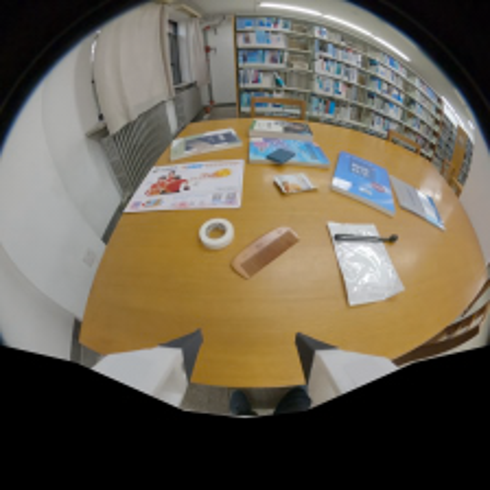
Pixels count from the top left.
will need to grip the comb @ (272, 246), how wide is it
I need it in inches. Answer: 1.6 in
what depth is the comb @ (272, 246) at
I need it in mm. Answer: 355 mm
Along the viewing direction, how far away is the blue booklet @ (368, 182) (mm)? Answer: 475 mm
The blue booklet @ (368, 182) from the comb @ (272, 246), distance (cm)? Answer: 40.2 cm
